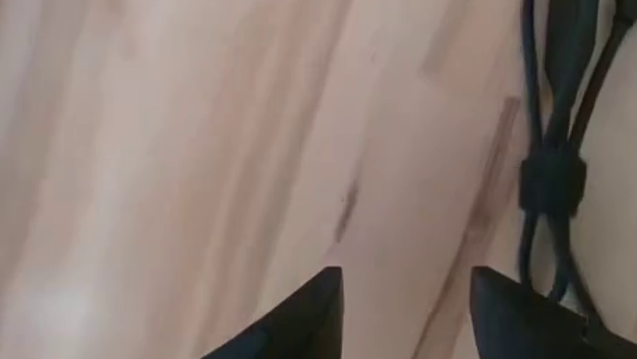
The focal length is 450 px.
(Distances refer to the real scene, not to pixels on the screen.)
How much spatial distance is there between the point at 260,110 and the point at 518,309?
0.375ft

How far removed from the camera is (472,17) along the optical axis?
0.137 metres

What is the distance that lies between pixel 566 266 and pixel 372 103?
0.077 m

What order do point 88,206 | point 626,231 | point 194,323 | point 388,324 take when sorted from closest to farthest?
point 626,231, point 388,324, point 194,323, point 88,206

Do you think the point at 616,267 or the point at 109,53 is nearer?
the point at 616,267

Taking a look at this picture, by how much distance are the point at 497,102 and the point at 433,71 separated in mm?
22

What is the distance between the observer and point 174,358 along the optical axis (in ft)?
0.561

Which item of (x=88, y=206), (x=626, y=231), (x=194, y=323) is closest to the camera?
(x=626, y=231)

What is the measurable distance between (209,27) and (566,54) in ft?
0.402

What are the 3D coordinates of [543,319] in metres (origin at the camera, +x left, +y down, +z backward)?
(-0.038, 0.023, -0.070)

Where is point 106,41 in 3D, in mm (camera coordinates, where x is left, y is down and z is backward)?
(83, -54, -193)

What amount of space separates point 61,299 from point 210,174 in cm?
8.7

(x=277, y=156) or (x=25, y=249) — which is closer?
(x=277, y=156)

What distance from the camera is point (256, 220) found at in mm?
161

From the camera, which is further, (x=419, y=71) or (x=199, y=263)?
(x=199, y=263)

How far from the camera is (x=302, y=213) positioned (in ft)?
0.507

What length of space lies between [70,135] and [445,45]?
15.3 centimetres

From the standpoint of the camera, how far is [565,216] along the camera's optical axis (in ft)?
0.372

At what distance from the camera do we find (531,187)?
0.117m

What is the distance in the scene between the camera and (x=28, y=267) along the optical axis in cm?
20.2

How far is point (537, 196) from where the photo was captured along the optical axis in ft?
0.380

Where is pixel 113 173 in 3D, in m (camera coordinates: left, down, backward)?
(0.080, -0.002, -0.187)

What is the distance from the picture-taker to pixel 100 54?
0.193 m
